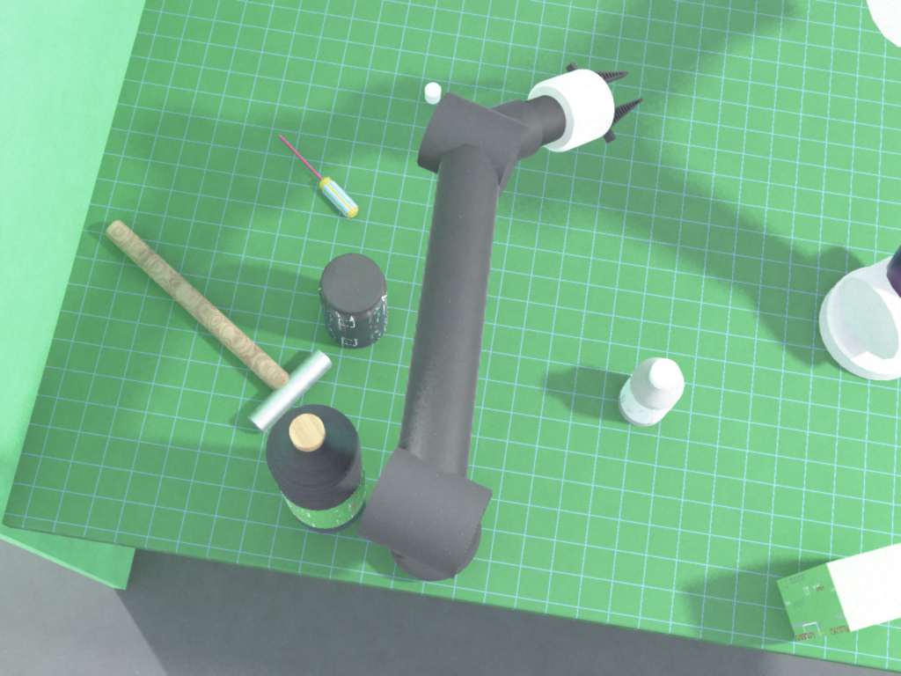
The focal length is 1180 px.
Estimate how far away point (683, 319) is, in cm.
139.6
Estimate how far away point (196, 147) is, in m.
1.44
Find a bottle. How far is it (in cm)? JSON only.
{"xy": [650, 392], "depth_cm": 126.0}
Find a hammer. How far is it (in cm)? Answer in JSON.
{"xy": [226, 332], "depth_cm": 134.1}
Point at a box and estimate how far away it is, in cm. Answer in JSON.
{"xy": [845, 594], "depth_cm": 114.4}
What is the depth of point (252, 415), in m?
1.31
